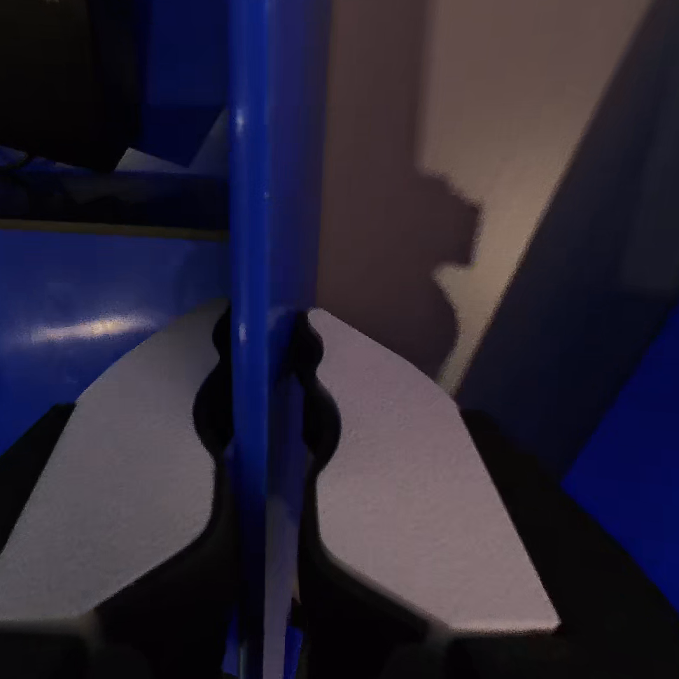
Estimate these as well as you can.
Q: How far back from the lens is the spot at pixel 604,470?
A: 0.158 m
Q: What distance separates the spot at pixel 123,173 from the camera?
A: 0.168 m
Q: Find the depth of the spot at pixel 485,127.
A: 0.155 m
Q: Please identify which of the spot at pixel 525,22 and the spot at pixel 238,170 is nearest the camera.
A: the spot at pixel 238,170
